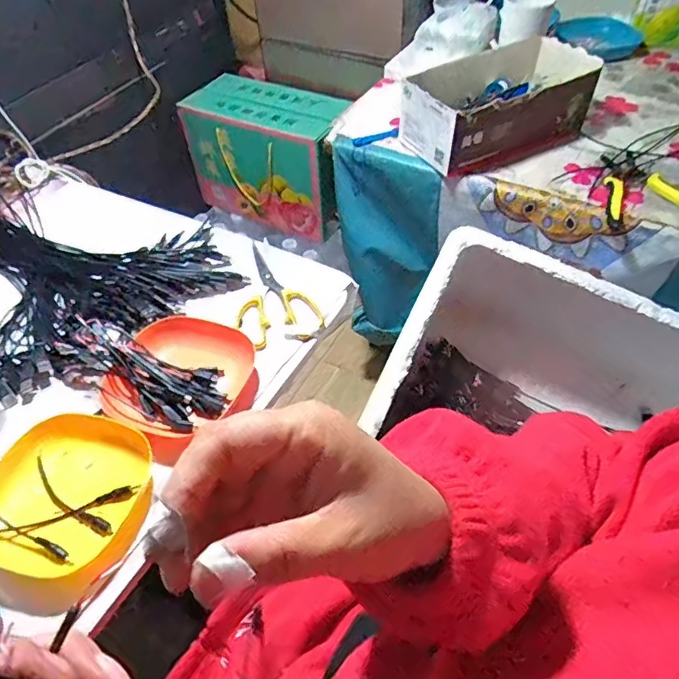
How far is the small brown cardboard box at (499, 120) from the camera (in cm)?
76.3
